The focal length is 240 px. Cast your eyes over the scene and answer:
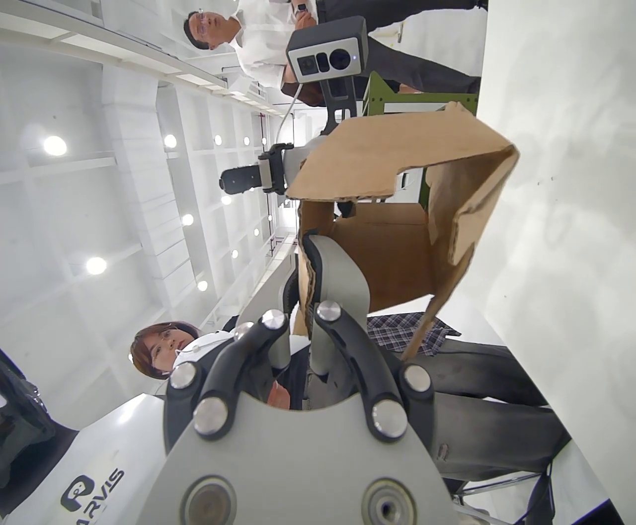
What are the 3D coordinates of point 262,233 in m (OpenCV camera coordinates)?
(-1.424, -0.493, 7.151)

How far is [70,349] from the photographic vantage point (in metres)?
3.288

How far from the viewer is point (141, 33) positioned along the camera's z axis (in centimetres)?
368.3

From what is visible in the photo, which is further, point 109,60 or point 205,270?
point 205,270

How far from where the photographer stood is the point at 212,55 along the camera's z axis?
4.559 m

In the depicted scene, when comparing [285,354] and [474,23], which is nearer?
[285,354]

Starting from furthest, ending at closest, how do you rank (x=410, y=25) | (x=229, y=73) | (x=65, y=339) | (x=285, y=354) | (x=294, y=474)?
(x=229, y=73) > (x=65, y=339) > (x=410, y=25) > (x=285, y=354) > (x=294, y=474)

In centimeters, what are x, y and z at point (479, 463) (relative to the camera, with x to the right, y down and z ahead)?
(42.9, 53.5, 52.0)

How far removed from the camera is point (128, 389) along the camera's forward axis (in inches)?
157.55

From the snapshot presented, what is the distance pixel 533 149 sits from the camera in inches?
11.34

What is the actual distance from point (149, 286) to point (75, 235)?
1.478 metres

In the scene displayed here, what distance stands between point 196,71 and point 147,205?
2.662 meters

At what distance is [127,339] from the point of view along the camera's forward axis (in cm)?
408.3

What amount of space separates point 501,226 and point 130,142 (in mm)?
5242

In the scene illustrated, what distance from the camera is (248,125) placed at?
6502 millimetres

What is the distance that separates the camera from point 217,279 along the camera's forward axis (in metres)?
5.683

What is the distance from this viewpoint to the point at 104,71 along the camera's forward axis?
3.697 m

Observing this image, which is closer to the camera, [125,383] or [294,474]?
[294,474]

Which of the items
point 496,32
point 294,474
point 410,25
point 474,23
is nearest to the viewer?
point 294,474

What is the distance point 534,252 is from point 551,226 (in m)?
0.043

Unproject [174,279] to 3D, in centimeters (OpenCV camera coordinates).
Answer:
(-269.0, 60.0, 466.5)

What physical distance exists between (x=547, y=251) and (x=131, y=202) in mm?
5239

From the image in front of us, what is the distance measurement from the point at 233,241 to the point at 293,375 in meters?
5.828
